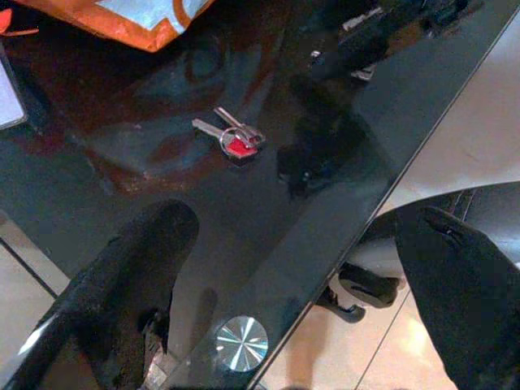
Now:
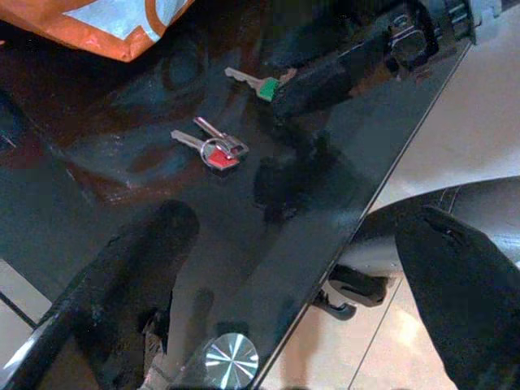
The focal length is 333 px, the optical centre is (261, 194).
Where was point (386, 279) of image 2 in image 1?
[397, 280]
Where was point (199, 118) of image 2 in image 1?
[219, 108]
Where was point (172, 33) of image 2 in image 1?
[197, 26]
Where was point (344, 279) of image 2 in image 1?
[354, 278]
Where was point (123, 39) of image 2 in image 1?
[149, 30]
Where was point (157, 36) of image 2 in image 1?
[182, 28]
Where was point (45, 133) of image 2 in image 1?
[69, 120]
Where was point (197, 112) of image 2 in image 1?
[218, 102]
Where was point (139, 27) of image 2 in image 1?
[165, 18]
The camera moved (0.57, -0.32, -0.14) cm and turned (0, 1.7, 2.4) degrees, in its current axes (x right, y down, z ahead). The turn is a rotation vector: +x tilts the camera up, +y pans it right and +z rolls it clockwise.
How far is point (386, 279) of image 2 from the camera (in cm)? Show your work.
Match in image 1: (397, 280)
Lens distortion: small
Without the rotation = (397, 280) rotated by (0, -1.7, -2.4) degrees = (389, 273)
Shift in y = 273 - 279 = -6 px, too small to triangulate
Depth: about 47.0 cm
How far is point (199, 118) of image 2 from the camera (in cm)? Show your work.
Match in image 1: (219, 108)
Lens distortion: small
Without the rotation = (219, 108) rotated by (0, -1.7, -2.4) degrees = (205, 110)
Shift in y = 110 - 118 = -8 px, too small to triangulate
Depth: about 21.9 cm
